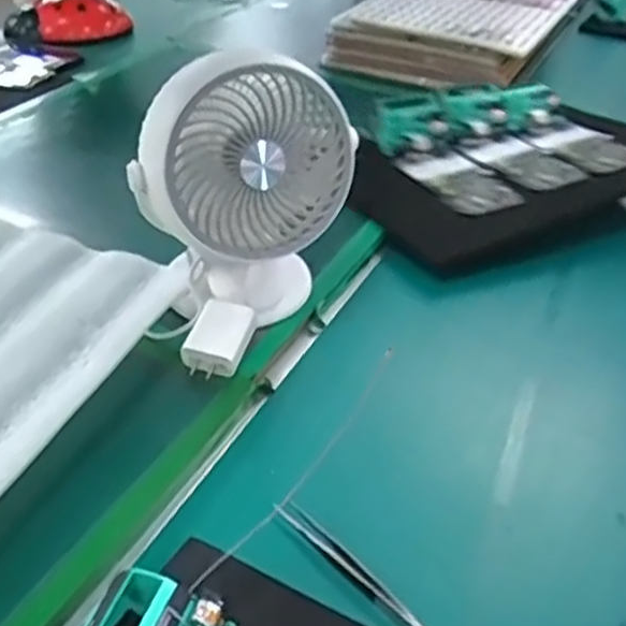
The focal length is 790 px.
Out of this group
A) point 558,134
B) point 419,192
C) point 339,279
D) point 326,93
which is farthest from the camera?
point 558,134

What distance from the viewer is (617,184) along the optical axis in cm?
79.7

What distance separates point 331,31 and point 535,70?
0.600m

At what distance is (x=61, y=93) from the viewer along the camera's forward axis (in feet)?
3.604

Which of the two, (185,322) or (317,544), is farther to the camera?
(185,322)

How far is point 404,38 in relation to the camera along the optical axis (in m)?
1.059

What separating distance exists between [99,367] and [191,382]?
62 mm

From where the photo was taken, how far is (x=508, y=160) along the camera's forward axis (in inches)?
32.72

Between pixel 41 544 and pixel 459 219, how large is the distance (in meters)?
0.459

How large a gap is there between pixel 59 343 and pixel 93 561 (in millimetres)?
176

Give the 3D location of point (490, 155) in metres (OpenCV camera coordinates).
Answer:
(0.189, -0.168, 0.836)

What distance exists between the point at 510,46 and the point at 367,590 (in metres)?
0.799

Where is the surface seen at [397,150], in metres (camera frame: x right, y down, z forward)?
(0.090, -0.173, 0.834)

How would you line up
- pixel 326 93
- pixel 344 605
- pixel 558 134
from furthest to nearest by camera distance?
pixel 558 134 → pixel 326 93 → pixel 344 605

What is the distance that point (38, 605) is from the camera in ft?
1.358

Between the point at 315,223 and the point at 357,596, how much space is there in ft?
0.796

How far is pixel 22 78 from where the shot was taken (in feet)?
3.344

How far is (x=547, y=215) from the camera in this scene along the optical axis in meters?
0.757

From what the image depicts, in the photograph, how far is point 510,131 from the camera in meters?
0.880

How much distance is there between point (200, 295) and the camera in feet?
1.970

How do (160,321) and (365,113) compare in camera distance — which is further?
(365,113)

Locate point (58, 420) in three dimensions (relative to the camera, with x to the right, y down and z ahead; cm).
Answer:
(-15.6, 6.5, 49.2)

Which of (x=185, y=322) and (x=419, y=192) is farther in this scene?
(x=419, y=192)
